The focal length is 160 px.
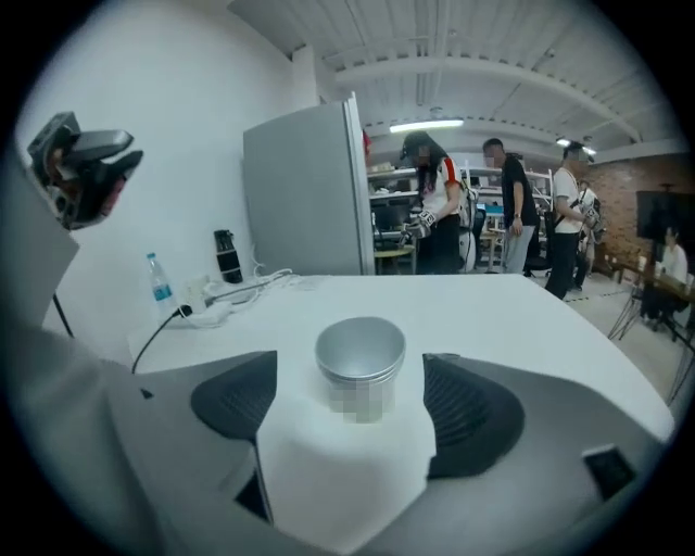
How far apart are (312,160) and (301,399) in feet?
2.481

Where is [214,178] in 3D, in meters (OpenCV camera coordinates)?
(-0.649, -0.474, 0.584)

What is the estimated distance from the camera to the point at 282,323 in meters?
0.360

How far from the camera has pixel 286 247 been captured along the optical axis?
714 millimetres

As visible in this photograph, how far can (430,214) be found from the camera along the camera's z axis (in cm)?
101.5

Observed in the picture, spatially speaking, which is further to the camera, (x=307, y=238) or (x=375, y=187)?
(x=375, y=187)

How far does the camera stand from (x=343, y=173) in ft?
1.899

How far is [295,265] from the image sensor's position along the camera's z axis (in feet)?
2.412

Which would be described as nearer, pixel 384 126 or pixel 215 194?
pixel 215 194

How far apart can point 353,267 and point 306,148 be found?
545 mm

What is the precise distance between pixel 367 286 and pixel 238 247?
70.2cm

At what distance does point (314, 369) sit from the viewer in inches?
9.17

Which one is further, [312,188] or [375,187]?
[375,187]

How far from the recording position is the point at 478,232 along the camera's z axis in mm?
1440

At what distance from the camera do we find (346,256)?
684 millimetres

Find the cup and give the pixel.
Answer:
(361, 354)

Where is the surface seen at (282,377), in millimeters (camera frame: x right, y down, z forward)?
(-102, 154, 219)

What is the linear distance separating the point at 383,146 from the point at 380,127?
43.7 cm
